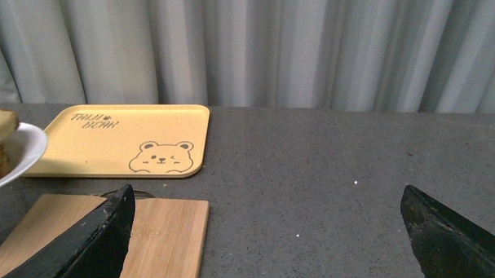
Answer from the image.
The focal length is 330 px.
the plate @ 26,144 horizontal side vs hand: left
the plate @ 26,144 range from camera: 42.4 cm
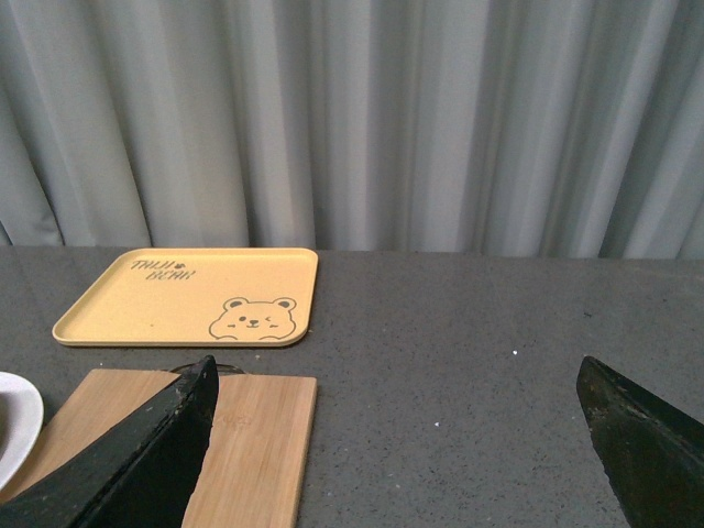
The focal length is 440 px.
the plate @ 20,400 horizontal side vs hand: left
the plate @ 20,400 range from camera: 40.3 cm
